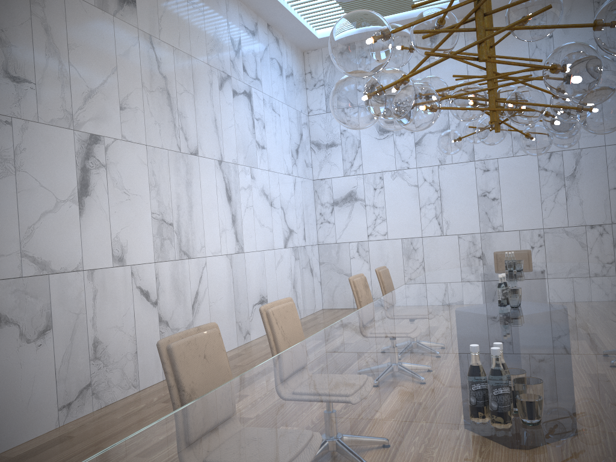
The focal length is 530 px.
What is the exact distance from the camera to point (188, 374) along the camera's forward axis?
2367 millimetres

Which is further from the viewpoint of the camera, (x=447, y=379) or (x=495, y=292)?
(x=495, y=292)

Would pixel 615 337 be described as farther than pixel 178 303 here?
No

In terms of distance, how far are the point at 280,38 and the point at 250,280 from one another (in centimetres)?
441

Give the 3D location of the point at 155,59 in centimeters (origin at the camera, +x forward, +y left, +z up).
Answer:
(593, 169, 190)

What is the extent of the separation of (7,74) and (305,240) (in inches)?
243

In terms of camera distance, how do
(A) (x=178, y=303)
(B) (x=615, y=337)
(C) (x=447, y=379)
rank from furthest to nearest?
(A) (x=178, y=303)
(B) (x=615, y=337)
(C) (x=447, y=379)

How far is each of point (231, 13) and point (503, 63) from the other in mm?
6002

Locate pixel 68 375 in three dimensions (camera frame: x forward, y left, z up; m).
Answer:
(4.48, 2.01, -1.21)

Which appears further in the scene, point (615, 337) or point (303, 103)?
point (303, 103)

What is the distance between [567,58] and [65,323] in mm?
4144

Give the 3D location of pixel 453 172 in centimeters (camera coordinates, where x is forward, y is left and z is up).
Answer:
(937, -255, 102)

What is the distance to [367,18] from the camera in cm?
221

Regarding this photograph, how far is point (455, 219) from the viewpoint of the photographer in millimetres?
9368

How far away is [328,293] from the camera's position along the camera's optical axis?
10.2m

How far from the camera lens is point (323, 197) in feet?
33.6

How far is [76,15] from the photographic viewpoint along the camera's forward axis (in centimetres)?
487

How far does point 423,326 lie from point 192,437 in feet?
5.90

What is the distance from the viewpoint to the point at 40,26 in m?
4.47

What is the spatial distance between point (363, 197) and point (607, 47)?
757 centimetres

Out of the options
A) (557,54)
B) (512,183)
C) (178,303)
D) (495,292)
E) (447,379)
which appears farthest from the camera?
(512,183)

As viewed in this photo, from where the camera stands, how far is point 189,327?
6.15 m

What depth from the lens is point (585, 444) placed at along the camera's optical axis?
1298 millimetres
